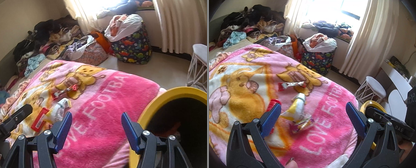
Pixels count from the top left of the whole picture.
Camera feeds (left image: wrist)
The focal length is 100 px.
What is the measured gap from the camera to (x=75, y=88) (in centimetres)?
34.5

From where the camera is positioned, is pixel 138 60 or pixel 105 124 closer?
pixel 105 124

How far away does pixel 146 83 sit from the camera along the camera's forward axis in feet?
0.913

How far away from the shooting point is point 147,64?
1.103m

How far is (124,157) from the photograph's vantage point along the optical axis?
0.494ft

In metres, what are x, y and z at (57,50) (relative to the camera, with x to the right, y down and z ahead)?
(-0.786, -0.601, 1.445)

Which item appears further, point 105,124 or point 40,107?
point 40,107

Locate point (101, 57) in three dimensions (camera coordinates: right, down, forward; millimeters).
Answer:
(-27, -407, 1446)

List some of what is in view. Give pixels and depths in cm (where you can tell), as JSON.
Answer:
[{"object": "yellow-rimmed bin", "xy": [180, 128]}, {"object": "blanket", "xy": [105, 100], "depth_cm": 27.4}, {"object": "red packet", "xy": [40, 120], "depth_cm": 24.4}]

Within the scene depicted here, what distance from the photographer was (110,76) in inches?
13.39

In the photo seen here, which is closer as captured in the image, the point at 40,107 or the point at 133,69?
the point at 40,107

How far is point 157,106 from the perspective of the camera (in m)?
0.179

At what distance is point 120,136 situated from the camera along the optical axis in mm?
186

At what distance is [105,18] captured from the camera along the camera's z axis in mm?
1344

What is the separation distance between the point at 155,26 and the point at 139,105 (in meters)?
1.202

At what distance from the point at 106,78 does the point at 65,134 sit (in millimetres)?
265

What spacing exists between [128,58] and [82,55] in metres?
0.626

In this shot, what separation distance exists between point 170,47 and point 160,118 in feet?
3.678
